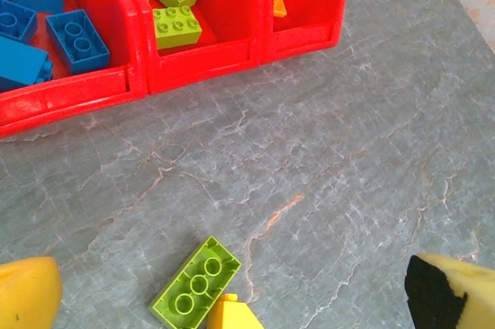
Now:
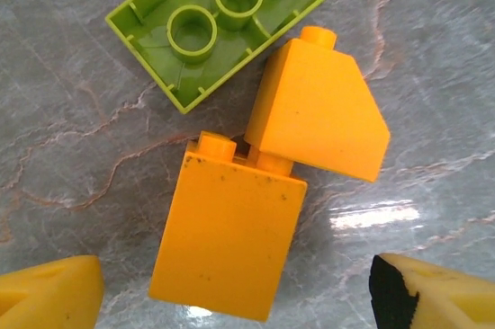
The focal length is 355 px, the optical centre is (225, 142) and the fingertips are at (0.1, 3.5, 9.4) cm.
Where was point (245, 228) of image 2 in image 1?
out of view
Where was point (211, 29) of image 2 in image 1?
[191, 301]
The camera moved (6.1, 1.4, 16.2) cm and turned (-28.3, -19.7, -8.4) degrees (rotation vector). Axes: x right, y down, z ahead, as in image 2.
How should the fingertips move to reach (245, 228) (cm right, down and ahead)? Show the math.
Same point in image 1: out of view, so can't triangulate
Depth by eye ≈ 8.7 cm
Right of the camera = (x - centre x) * depth / focal length = (245 - 225) * 8.7 / 355 = 0.5 cm
Down from the camera = (y - centre y) * depth / focal length = (228 - 142) * 8.7 / 355 = 2.1 cm
From the fingertips = (right, down, depth) - fingertips = (0.5, 2.1, 8.7) - (0.1, 3.5, 9.4) = (0.4, -1.4, -0.7) cm
Would the fingertips close on that exact spot? maybe
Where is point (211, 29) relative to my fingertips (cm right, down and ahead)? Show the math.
Same point in image 1: (191, 301)
Lens distortion: small
With the camera's turn undone = (191, 301) rotated by (28.3, 19.7, 8.4) degrees = (306, 119)
Disparity in x = 306 - 211 = 95 px
Pixels from centre = 306 - 225 = 81 px
Depth = (focal length * move right - pixels from centre * move ahead) / disparity = (355 * 6.1 - 81 * 16.2) / 95 = (2165.5 - 1312.2) / 95 = 853.3 / 95 = 9.0 cm
Right of the camera = (x - centre x) * depth / focal length = (211 - 225) * 9.0 / 355 = -0.4 cm
Down from the camera = (y - centre y) * depth / focal length = (29 - 142) * 9.0 / 355 = -2.9 cm
From the fingertips = (right, down, depth) - fingertips = (-0.4, -2.9, 9.0) - (0.1, 3.5, 9.4) = (-0.5, -6.4, -0.4) cm
Would the fingertips close on that exact spot? no
